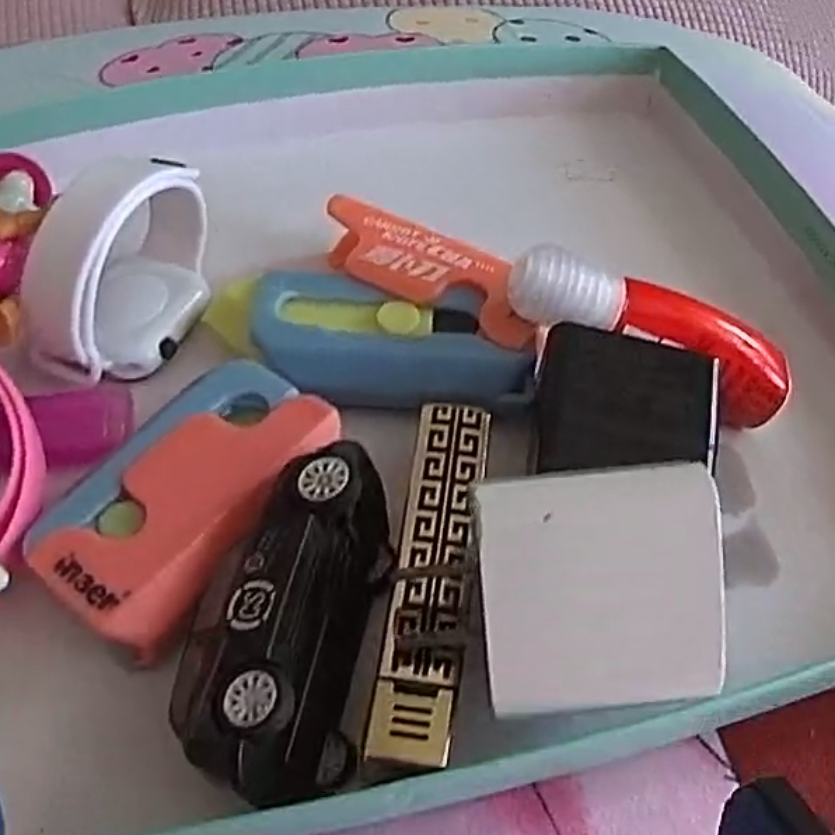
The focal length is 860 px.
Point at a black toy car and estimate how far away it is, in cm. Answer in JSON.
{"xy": [271, 652], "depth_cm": 14.3}
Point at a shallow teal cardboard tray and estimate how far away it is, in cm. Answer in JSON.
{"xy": [240, 830], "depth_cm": 13.1}
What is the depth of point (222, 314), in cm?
21.1
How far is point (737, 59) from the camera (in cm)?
35.5
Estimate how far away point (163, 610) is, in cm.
16.2
